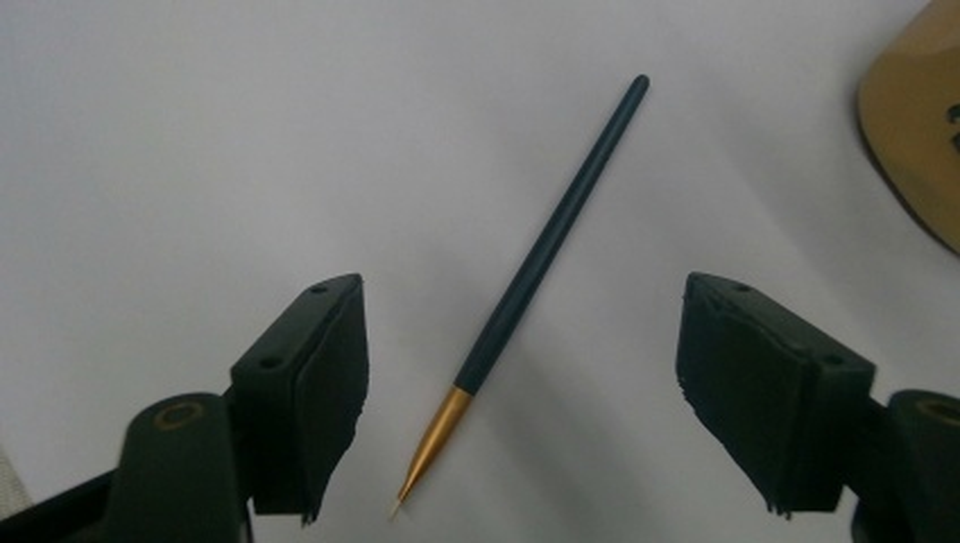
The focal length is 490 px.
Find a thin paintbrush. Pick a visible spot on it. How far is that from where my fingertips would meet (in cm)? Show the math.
Where the fingertips would meet: pixel (517, 309), depth ~ 11.2 cm
Thin paintbrush: pixel (494, 335), depth ~ 14.5 cm
Forward = object depth - fingertip depth = 14.5 - 11.2 = 3.3 cm
Right of the fingertips ~ -0.4 cm
Down from the fingertips ~ 1.0 cm
Straight-line distance = sqrt(forward**2 + right**2 + down**2) = sqrt(3.3**2 + (-0.4)**2 + 1.0**2) = 3.5 cm
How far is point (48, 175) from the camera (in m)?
0.155
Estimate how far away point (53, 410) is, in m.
0.148
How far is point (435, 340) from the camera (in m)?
0.147
